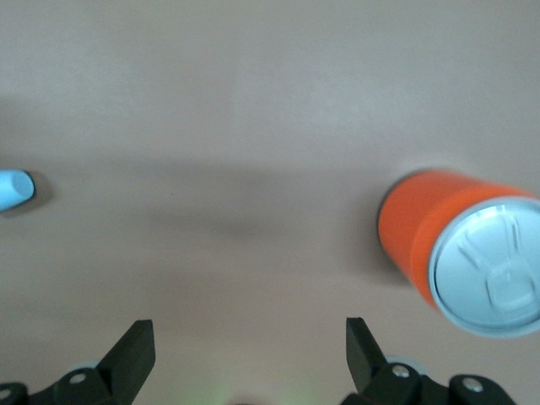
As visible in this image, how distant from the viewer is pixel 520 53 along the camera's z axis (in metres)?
0.49

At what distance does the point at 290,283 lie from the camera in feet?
1.99

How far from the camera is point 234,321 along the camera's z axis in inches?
24.98

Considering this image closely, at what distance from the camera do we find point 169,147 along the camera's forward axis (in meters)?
0.57

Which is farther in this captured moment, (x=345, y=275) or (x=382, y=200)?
(x=345, y=275)

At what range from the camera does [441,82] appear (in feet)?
1.68

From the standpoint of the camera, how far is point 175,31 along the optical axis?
1.720 ft

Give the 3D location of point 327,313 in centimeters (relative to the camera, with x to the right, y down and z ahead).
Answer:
(10.5, 20.7, 61.6)

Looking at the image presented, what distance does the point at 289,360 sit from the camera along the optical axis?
0.65m

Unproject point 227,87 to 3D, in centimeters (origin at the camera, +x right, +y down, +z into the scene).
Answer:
(-7.4, -19.2, 53.8)

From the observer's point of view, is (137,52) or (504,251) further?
(137,52)

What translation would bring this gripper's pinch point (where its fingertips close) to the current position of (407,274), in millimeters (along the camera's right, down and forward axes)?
(195, 36, 277)

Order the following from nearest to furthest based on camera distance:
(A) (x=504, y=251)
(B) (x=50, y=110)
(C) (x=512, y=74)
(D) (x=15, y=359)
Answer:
(A) (x=504, y=251), (C) (x=512, y=74), (B) (x=50, y=110), (D) (x=15, y=359)

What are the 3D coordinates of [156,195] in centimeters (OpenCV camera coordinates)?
(-20.9, -1.5, 58.9)

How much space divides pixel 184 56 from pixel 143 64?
0.07 metres

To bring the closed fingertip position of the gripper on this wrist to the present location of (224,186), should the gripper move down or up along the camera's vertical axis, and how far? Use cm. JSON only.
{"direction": "up", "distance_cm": 9.1}

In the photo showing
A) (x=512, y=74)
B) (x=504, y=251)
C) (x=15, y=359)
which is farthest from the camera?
(x=15, y=359)

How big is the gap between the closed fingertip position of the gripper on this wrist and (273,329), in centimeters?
50.3

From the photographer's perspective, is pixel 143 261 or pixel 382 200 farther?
pixel 143 261

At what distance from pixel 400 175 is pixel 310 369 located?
41.5 centimetres

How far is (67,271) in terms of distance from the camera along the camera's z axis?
63.8 centimetres

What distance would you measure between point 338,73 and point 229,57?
17.8 centimetres

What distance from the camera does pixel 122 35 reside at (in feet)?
1.74

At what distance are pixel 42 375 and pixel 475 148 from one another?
96.6 centimetres

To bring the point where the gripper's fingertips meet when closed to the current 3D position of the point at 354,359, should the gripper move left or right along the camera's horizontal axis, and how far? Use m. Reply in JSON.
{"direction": "right", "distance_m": 0.047}

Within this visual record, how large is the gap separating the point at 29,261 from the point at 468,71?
86.0 cm

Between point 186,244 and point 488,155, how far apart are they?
1.777ft
